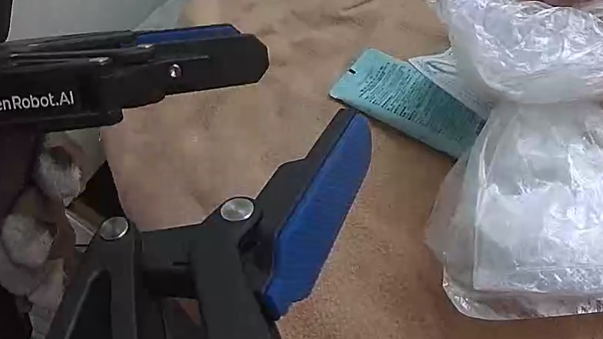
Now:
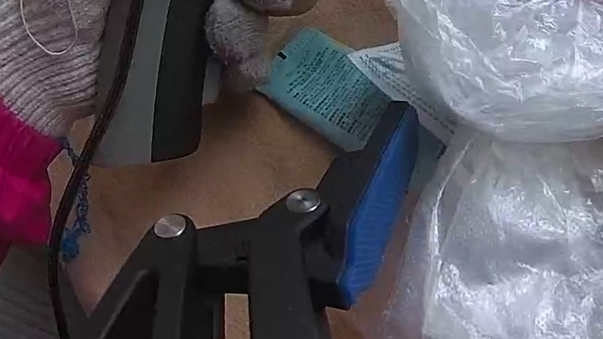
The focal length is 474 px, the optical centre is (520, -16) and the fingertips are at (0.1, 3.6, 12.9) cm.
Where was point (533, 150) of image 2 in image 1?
[544, 108]
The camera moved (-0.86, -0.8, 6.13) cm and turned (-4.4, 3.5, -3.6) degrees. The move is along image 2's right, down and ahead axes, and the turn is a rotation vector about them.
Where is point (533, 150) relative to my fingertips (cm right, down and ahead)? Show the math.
In image 1: (544, 108)
Lens distortion: small
Corrected for the turn = (544, 108) rotated by (4.4, -3.5, 3.6) degrees = (508, 70)
Disparity in y = 70 − 150 = -80 px
Pixels from centre = 70 − (-16) = 86 px
Depth = (focal length × move down − pixels from centre × move ahead) ÷ disparity = (474 × (-0.8) − 86 × 6.13) ÷ (-80) = (-379.2 − 527.18) ÷ (-80) = -906.38 ÷ (-80) = 11.3 cm
Right of the camera = (x − centre x) × depth ÷ focal length = (533 − 520) × 11.3 ÷ 474 = 0.3 cm
Down from the camera = (y − centre y) × depth ÷ focal length = (150 − (-16)) × 11.3 ÷ 474 = 4.0 cm
Offset = (right, down, depth) − fingertips = (0.3, 4.0, 11.3) − (0.1, 3.6, 12.9) = (0.2, 0.4, -1.6) cm
Between the fingers? yes
